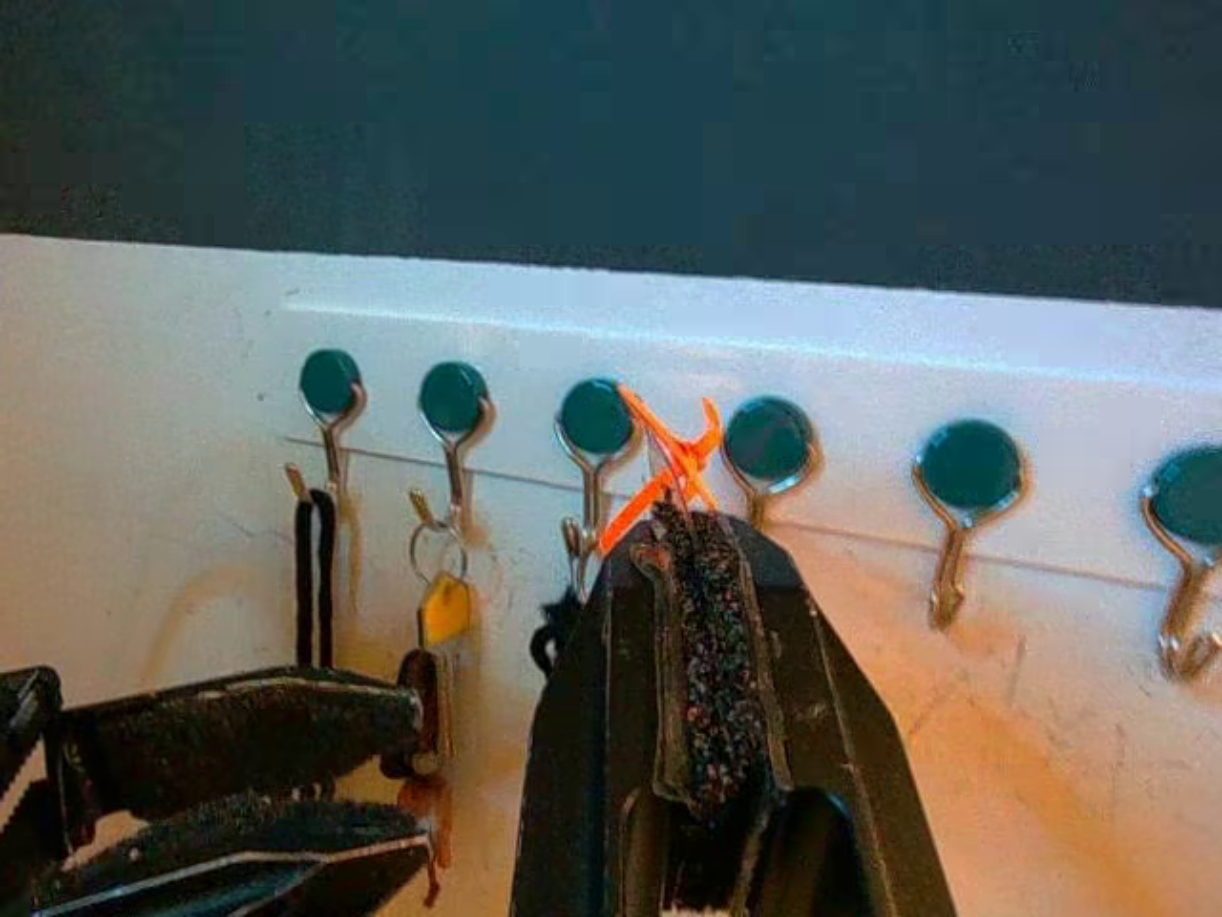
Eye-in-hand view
In reality, the yellow tag at (447, 602) is 12 mm wide.
The picture puts the yellow tag at (447, 602) at a depth of 191 mm.
